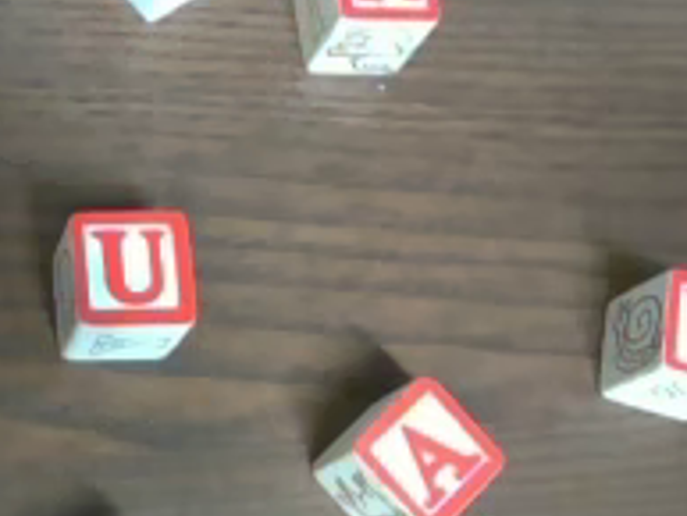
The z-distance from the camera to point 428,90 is 37.5 centimetres.
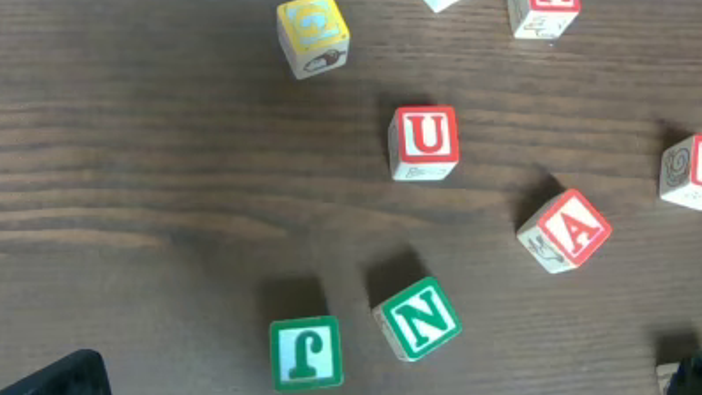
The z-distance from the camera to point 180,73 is 31.6 centimetres.
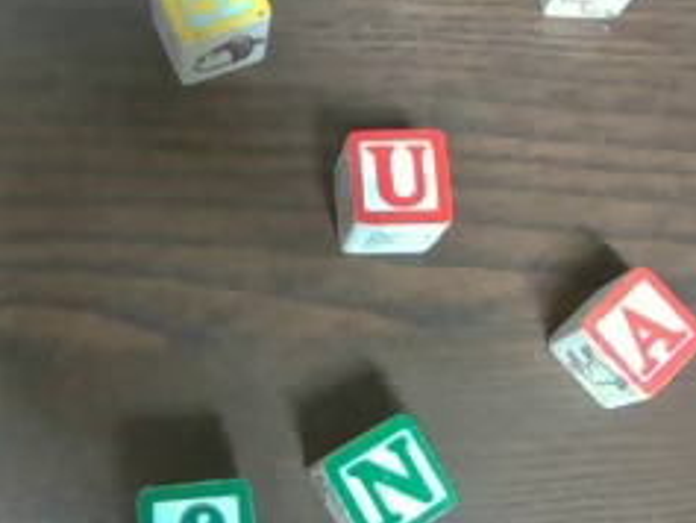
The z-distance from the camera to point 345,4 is 33.6 centimetres.
